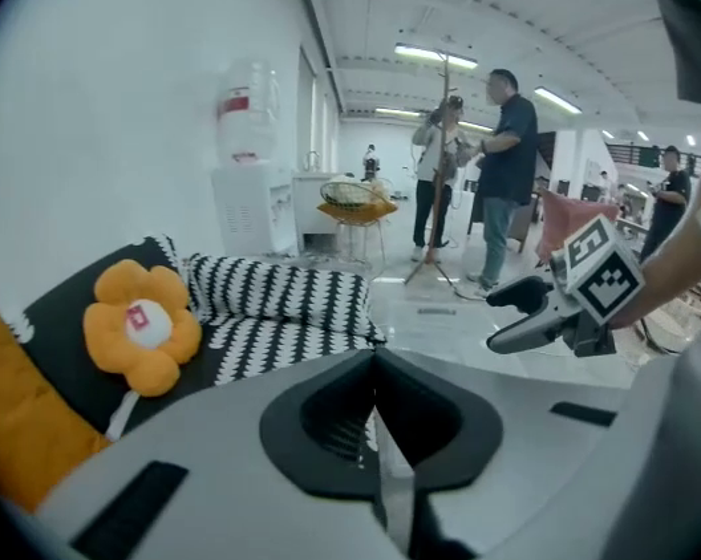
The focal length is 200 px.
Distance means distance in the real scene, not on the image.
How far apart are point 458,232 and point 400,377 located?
3.402m

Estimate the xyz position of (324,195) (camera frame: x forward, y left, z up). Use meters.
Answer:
(1.403, 0.201, 0.619)

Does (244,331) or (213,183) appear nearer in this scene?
(244,331)

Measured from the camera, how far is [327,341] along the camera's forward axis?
529 mm

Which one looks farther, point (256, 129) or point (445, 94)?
point (445, 94)

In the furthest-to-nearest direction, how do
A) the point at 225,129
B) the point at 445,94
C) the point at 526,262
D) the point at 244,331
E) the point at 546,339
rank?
the point at 526,262
the point at 445,94
the point at 225,129
the point at 244,331
the point at 546,339

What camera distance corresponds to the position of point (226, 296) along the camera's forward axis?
560 mm

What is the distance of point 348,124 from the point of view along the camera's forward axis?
4.453 meters

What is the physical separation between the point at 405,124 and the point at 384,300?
5373 mm

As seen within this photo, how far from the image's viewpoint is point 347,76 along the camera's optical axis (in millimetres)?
2877

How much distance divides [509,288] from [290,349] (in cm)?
48.5

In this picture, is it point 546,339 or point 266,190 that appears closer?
point 546,339

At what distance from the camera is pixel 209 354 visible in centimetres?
46.1

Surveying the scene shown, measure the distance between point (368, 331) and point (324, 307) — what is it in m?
0.141

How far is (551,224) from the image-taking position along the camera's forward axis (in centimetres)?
111.4

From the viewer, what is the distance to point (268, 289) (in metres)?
0.556

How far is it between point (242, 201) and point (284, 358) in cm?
68.2

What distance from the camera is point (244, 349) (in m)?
0.483

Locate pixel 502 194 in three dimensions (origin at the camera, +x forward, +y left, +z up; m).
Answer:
(1.012, -0.986, 0.545)

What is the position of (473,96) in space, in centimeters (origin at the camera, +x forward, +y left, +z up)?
(283.7, -264.0, 405.0)

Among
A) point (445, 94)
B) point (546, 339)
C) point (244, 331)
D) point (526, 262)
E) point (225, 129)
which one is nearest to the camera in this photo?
point (546, 339)

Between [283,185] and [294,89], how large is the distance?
136.9 centimetres

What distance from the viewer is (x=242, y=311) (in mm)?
570
